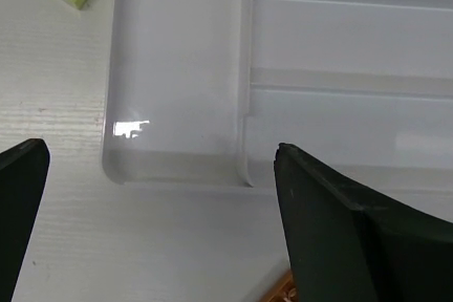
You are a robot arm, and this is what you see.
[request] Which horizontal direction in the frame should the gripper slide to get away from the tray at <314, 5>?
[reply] Left
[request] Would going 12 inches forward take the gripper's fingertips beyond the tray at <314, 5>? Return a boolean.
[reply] True
